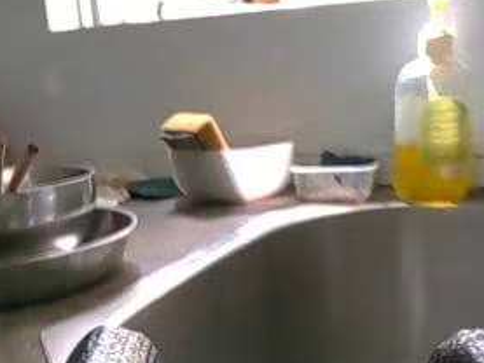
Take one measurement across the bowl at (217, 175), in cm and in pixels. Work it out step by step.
True span ≈ 11.3 cm
Opposite edges: (175, 179), (288, 170)
Apparent span = √((288 − 175)² + (179 − 170)²) = 113 px
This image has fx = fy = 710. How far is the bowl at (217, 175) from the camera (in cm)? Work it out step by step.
Depth = focal length × true span ÷ apparent span = 710 × 11.3 ÷ 113 = 71.0 cm
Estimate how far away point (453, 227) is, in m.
0.644
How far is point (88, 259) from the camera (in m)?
0.434
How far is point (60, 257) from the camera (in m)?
0.416
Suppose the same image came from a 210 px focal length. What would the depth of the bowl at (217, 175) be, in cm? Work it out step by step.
Depth = focal length × true span ÷ apparent span = 210 × 11.3 ÷ 113 = 21.0 cm
